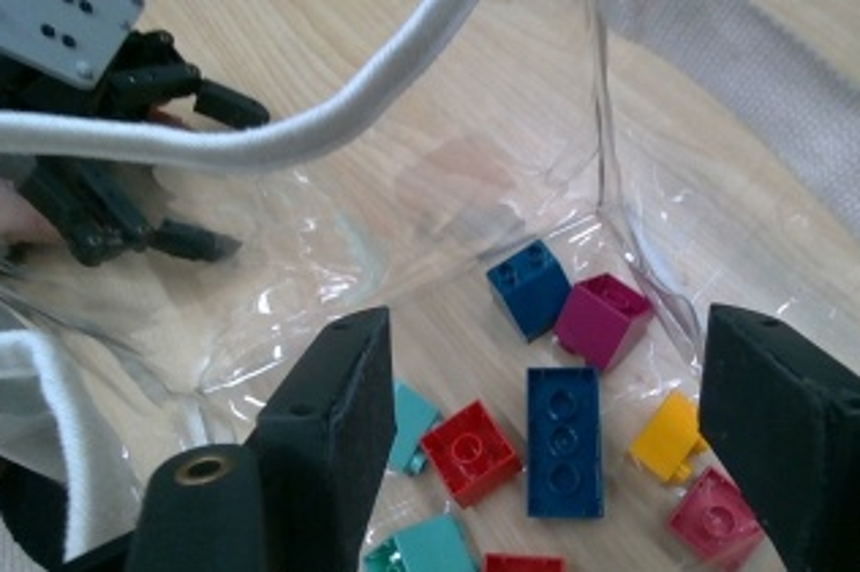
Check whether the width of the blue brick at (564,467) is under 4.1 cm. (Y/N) Y
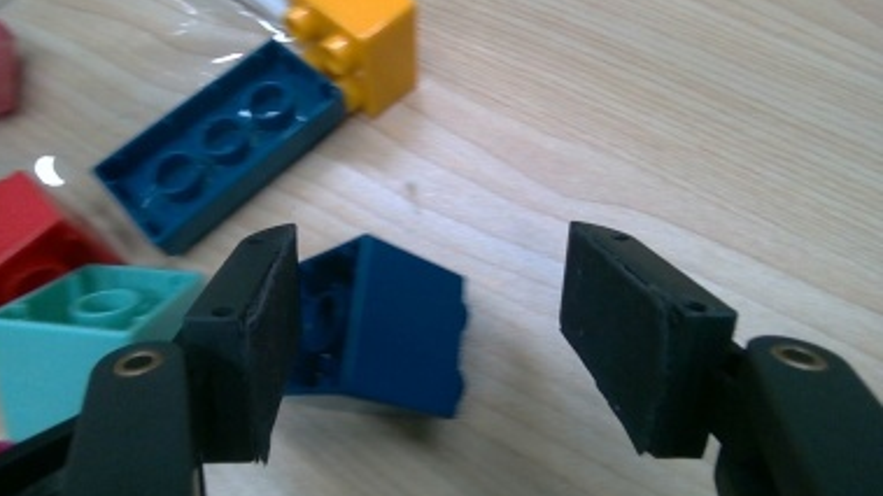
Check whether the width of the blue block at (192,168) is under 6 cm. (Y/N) Y
